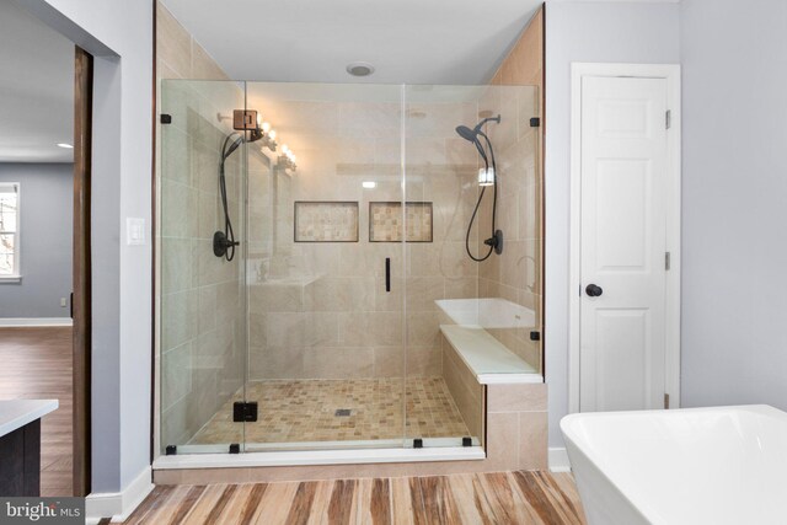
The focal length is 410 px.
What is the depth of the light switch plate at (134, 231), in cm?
192.9
